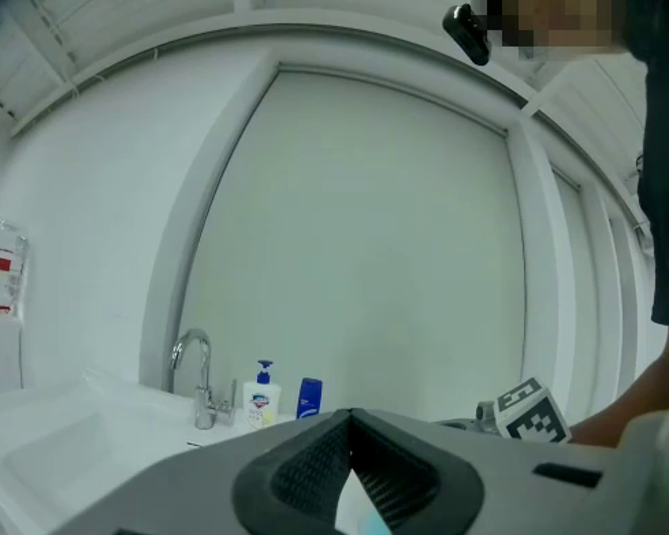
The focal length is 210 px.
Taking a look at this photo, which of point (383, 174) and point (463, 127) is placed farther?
point (463, 127)

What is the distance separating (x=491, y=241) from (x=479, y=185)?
317mm

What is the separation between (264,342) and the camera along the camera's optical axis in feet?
2.057

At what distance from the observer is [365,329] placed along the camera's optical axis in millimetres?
672

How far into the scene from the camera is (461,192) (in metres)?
0.887

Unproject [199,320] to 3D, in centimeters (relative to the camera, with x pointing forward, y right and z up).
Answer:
(62.2, -46.5, -16.8)

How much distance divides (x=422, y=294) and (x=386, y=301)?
0.147 metres

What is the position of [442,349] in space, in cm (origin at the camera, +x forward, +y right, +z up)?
(67.8, 41.0, -30.2)

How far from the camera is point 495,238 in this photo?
2.781 feet

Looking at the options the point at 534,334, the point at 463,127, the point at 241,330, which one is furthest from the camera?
the point at 463,127

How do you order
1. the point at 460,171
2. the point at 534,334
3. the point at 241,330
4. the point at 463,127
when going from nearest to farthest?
the point at 241,330
the point at 534,334
the point at 460,171
the point at 463,127

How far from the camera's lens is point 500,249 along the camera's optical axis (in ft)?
2.741

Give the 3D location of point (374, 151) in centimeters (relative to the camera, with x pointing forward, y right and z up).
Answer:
(88.3, 17.1, 53.0)

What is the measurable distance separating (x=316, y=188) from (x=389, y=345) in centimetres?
64.9

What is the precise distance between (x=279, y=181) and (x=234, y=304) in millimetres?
495

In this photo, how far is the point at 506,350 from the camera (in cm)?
70.5

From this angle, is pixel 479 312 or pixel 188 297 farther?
pixel 479 312

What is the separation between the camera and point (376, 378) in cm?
62.9

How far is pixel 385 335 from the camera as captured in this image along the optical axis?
2.204 feet

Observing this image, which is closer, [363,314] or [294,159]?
[363,314]

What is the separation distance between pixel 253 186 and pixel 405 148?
2.318 feet

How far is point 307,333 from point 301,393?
0.228m

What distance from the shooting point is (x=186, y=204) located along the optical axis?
63.6cm
